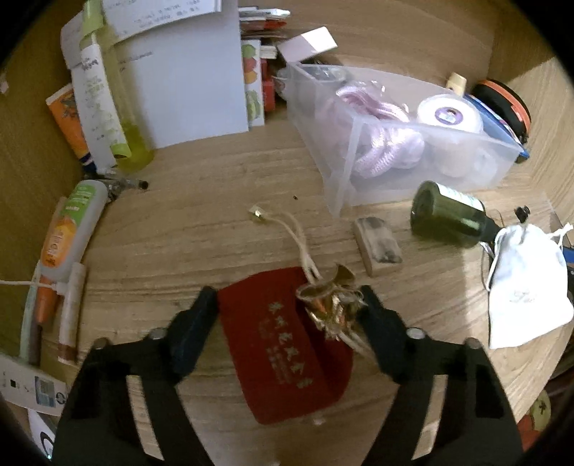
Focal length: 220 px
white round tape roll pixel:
(448, 114)
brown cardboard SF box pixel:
Not visible.
